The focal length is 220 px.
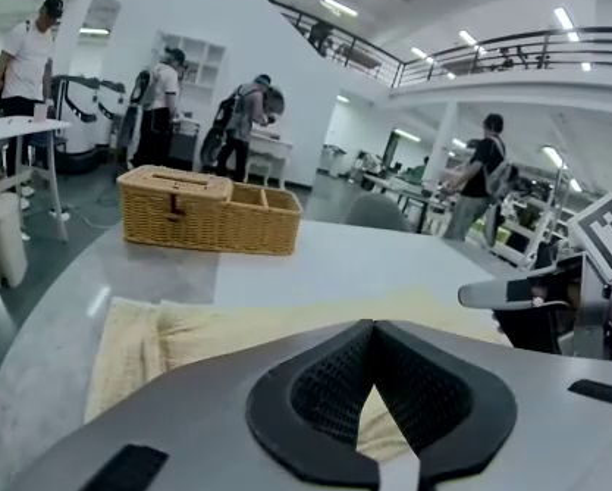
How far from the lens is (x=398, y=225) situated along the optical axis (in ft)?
3.187

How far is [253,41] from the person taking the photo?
103.22 inches

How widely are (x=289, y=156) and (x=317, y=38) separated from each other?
11.809 ft

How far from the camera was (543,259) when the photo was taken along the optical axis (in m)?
1.535

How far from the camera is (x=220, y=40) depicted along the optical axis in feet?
8.238

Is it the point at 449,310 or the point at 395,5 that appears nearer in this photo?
the point at 449,310

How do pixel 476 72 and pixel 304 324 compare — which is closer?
pixel 304 324

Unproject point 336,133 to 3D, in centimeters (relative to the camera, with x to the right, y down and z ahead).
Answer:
(75.5, -314.6, 571.2)

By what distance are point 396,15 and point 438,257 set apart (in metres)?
8.299

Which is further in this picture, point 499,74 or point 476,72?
point 476,72

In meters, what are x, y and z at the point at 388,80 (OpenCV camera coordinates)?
(1.980, -4.420, 4.636)

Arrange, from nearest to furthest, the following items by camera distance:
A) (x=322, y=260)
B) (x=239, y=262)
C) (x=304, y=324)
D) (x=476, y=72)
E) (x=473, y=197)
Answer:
(x=304, y=324), (x=239, y=262), (x=322, y=260), (x=473, y=197), (x=476, y=72)

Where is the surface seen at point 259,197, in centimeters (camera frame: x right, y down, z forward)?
(-10.1, -9.9, 47.5)

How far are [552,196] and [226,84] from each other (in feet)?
15.191

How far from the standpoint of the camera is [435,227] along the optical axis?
12.757 feet

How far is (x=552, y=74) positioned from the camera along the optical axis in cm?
103.7

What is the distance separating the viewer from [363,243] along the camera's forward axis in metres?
0.564

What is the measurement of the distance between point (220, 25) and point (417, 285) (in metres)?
4.115

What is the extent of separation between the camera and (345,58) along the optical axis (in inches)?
167.88

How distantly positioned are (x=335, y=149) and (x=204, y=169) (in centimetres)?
379.4

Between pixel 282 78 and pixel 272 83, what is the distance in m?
0.183

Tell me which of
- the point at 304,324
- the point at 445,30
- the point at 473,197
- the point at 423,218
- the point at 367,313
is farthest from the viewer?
the point at 445,30

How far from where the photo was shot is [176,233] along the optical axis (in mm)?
361
